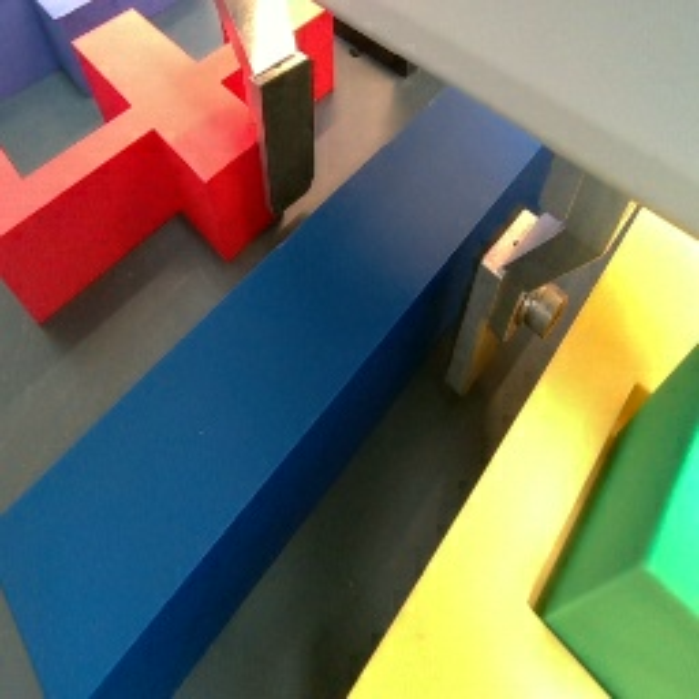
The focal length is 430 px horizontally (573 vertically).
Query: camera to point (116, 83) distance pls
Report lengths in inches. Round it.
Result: 6in.
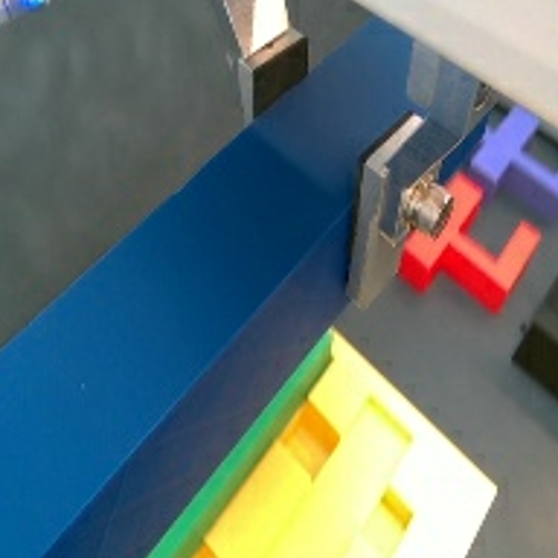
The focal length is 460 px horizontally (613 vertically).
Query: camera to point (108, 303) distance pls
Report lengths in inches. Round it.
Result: 4in.
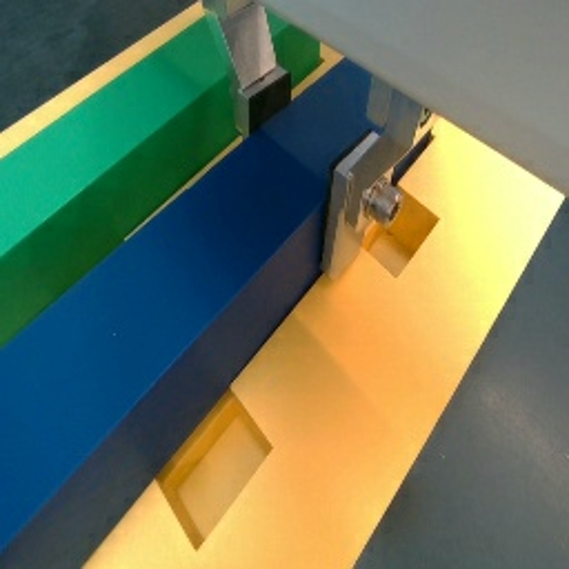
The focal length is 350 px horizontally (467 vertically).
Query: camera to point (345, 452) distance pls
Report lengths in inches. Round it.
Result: 4in.
